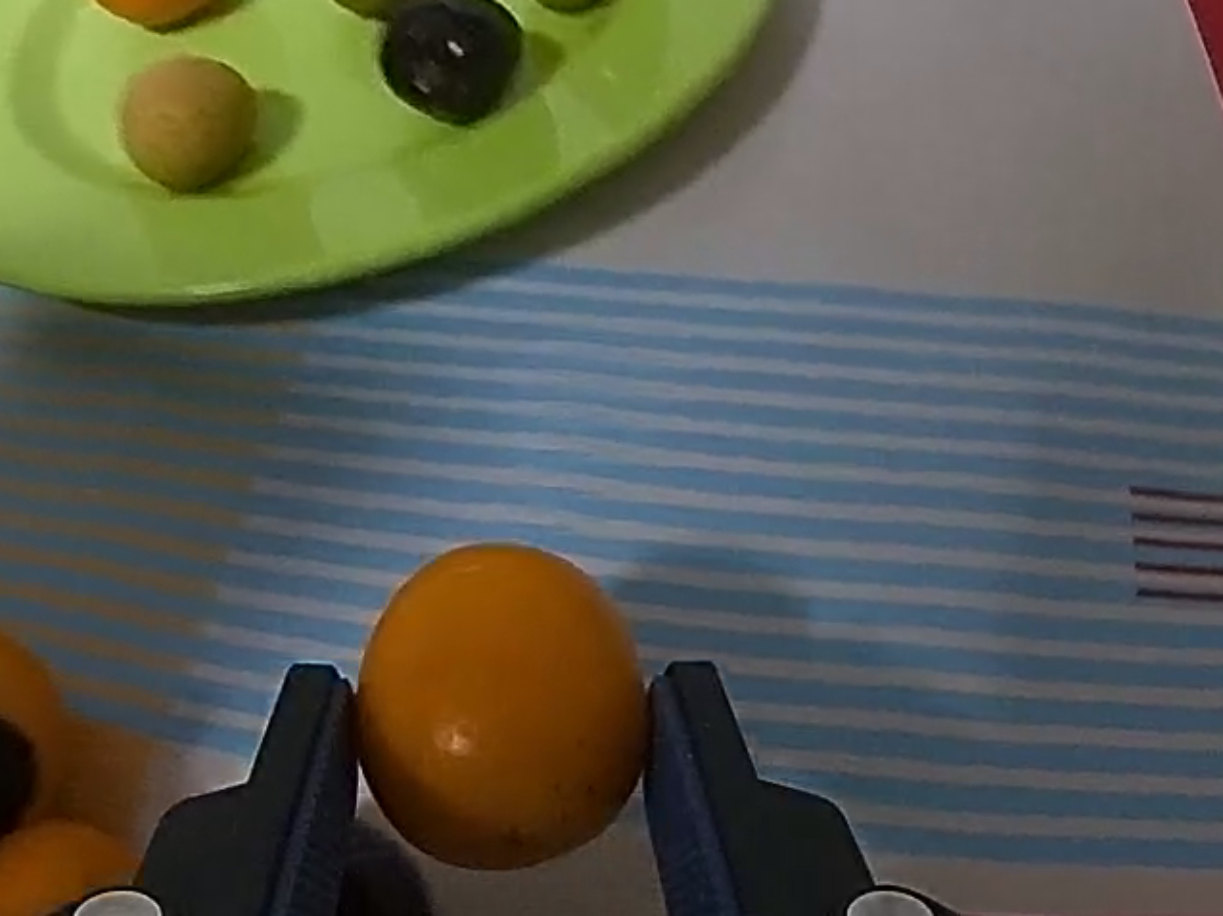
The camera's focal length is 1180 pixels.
**Toward the dark fruit at [455, 50]: does the orange at [497, 700] go closer to the camera or farther from the camera?**
farther

**Estimate the width of the orange at [497, 700]: is it below 6 cm?**
yes

**If the robot picked up the dark fruit at [455, 50] and carried it over to the orange at [497, 700], would it move up or down in the image?**
down

